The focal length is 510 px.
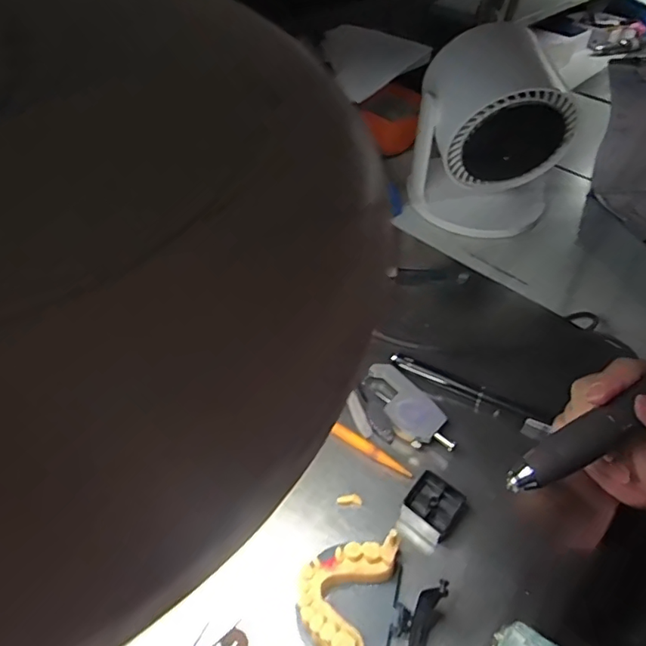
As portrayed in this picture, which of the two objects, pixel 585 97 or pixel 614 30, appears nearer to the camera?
pixel 585 97

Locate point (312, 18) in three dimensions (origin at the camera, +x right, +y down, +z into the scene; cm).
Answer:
(-3.7, -114.7, 182.2)

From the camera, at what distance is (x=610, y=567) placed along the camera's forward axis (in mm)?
445

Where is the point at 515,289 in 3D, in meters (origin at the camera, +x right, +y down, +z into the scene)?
(0.209, -0.037, 0.542)

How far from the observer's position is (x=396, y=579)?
1.117 ft

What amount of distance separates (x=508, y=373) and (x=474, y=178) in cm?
25.6

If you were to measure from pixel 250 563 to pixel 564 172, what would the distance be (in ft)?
2.10

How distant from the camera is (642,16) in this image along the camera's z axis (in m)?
1.07

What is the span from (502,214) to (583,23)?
0.85m

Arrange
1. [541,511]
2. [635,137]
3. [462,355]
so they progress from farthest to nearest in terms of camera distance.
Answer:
[635,137] → [462,355] → [541,511]

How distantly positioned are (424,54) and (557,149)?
217 millimetres

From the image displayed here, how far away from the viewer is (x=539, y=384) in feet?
1.42

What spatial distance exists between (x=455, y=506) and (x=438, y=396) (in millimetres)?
100

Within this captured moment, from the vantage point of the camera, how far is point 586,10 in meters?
1.10

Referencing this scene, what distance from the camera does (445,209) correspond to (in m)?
0.60

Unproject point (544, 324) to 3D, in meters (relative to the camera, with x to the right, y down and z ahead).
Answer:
(0.217, 0.000, 0.490)

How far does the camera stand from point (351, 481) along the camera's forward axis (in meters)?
0.39

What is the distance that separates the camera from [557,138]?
541mm

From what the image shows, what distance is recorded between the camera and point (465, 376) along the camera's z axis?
45.3 centimetres

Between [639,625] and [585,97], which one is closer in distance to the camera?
[639,625]

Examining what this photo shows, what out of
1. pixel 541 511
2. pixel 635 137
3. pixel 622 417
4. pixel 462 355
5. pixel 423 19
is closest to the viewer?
pixel 622 417

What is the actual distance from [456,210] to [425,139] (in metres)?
0.09

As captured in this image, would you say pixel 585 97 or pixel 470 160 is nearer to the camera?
pixel 470 160
